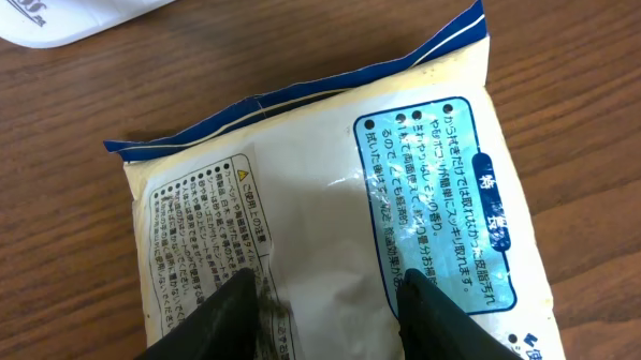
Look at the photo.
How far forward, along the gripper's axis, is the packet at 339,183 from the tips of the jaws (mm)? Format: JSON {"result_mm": 7}
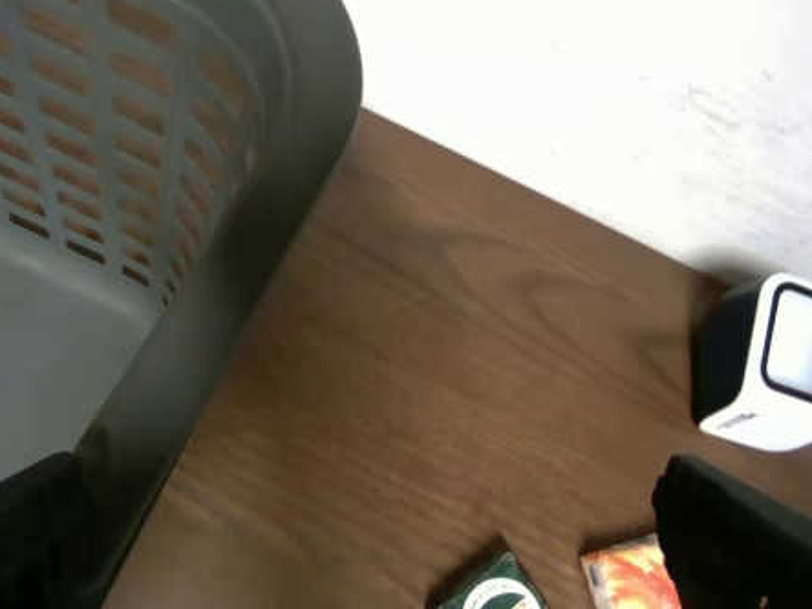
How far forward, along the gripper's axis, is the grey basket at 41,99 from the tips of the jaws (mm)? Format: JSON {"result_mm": 188}
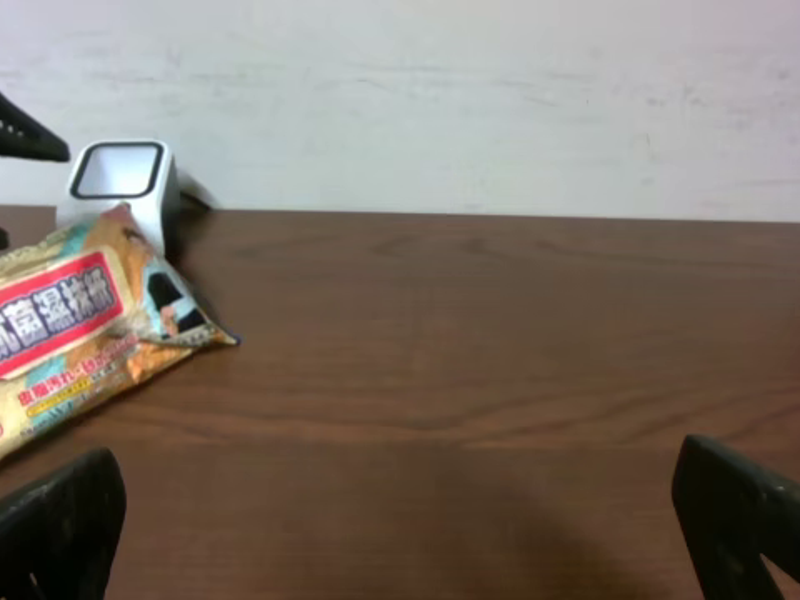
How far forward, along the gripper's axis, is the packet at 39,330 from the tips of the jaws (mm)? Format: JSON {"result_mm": 202}
